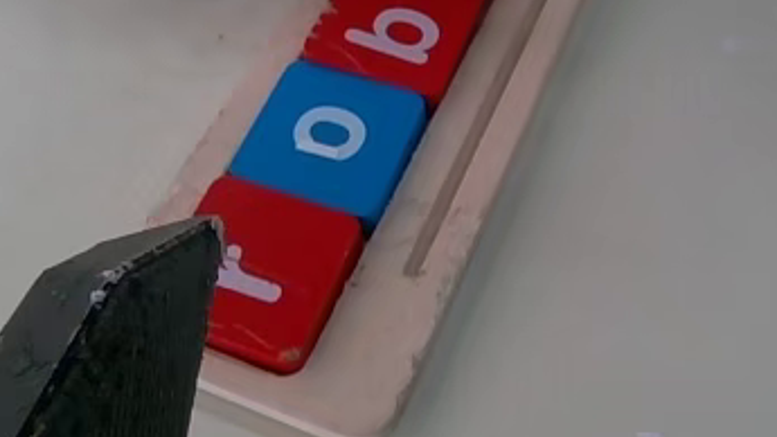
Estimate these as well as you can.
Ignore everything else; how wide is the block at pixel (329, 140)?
33 millimetres
